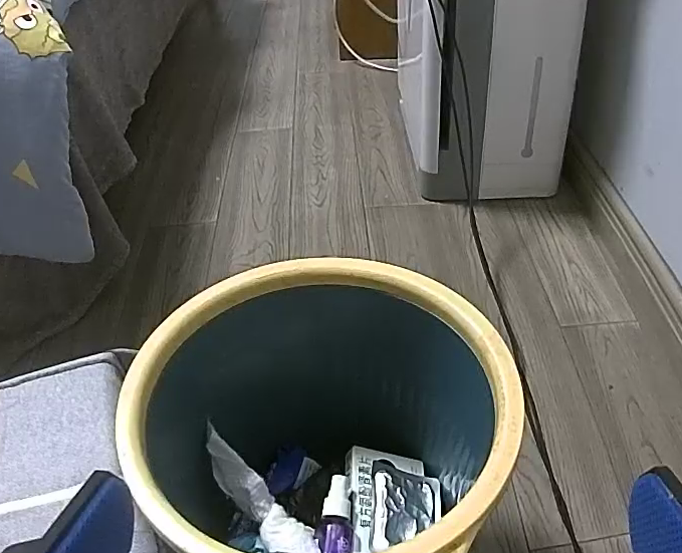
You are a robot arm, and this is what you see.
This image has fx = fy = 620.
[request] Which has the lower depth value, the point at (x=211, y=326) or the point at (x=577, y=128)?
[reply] the point at (x=211, y=326)
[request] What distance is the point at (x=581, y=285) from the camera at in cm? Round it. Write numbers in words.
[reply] eighty-three centimetres
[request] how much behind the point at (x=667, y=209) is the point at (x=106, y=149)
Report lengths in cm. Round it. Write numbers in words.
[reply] fifteen centimetres
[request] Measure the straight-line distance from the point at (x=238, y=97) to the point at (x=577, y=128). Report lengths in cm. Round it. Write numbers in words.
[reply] seventy-five centimetres
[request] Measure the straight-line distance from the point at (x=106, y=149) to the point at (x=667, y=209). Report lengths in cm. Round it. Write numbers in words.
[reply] eighty-one centimetres
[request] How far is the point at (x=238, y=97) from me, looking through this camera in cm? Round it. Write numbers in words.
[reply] one hundred thirty-six centimetres
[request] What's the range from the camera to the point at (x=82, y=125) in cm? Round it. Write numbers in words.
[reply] eighty-two centimetres
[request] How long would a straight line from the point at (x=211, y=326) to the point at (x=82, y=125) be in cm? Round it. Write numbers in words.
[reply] fifty-three centimetres
